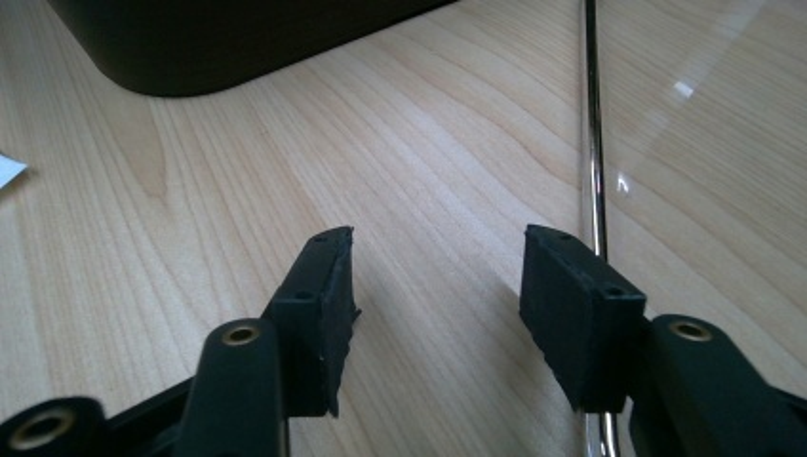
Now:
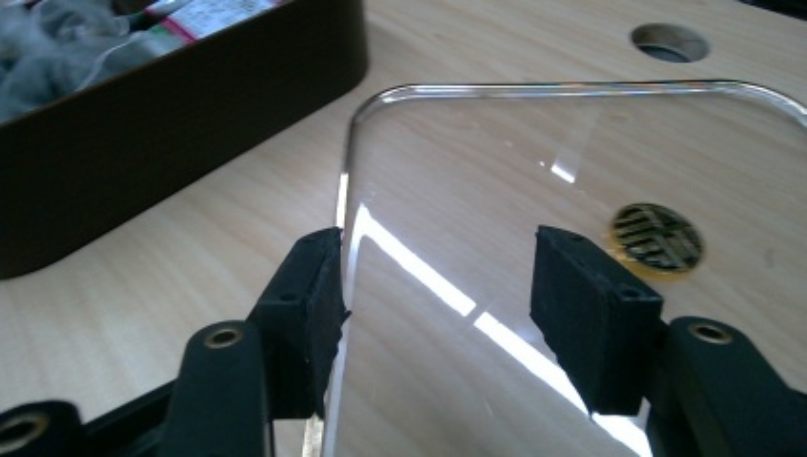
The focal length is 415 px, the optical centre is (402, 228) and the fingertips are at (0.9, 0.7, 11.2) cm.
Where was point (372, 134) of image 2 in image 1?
[608, 8]
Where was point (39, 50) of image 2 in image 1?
out of view
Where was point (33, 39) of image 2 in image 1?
out of view
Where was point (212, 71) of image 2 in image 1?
out of view
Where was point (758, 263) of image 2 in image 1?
out of view
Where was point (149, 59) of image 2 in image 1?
out of view
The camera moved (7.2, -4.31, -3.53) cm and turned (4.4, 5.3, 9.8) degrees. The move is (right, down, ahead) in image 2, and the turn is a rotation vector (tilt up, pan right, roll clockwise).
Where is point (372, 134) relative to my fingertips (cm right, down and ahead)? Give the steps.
Match in image 1: (608, 8)
Lens distortion: small
Corrected for the turn = (608, 8) rotated by (-4.4, -5.3, -9.8) degrees = (521, 28)
Parallax in x = 521 - 372 = 149 px
Pixels from centre = 521 - 402 = 119 px
Depth = (focal length * move right - pixels from centre * move ahead) / parallax = (415 * 7.2 - 119 * (-3.53)) / 149 = (2988 - (-420.07)) / 149 = 3408.07 / 149 = 22.9 cm
Right of the camera = (x - centre x) * depth / focal length = (372 - 402) * 22.9 / 415 = -1.7 cm
Down from the camera = (y - centre y) * depth / focal length = (134 - 228) * 22.9 / 415 = -5.2 cm
From the fingertips = (right, down, depth) - fingertips = (-1.7, -5.2, 22.9) - (0.9, 0.7, 11.2) = (-2.6, -5.9, 11.7) cm
Between the fingers? no
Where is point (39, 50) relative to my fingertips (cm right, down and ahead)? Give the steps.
Match in image 1: out of view, so can't triangulate
Depth by eye ≈ 18.6 cm
Right of the camera = (x - centre x) * depth / focal length = (39 - 402) * 18.6 / 415 = -16.3 cm
Down from the camera = (y - centre y) * depth / focal length = (50 - 228) * 18.6 / 415 = -8.0 cm
From the fingertips = (right, down, depth) - fingertips = (-16.3, -8.0, 18.6) - (0.9, 0.7, 11.2) = (-17.2, -8.7, 7.4) cm
Between the fingers? no
